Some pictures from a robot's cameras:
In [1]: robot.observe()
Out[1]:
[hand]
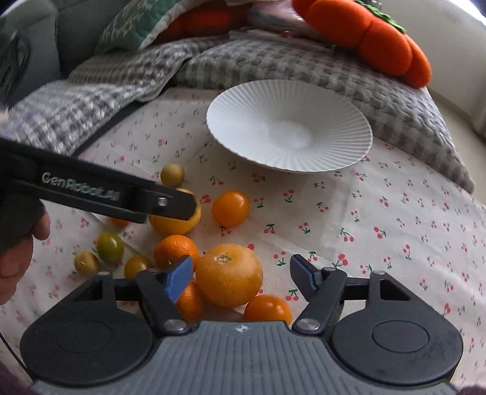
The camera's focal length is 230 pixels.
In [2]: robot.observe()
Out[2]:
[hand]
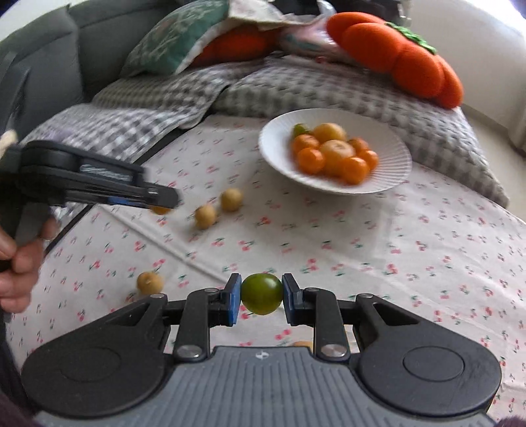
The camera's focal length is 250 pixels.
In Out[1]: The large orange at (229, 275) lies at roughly one hundred fifty-two millimetres from the camera.
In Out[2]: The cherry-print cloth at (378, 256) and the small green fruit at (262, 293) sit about one hundred sixty-eight millimetres from each other.
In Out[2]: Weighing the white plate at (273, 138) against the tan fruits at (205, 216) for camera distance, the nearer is the tan fruits.
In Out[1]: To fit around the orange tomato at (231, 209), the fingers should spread thirty-eight millimetres.
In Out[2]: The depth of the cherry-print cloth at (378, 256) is two hundred forty millimetres.
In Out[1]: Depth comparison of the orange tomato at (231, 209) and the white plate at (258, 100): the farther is the white plate.
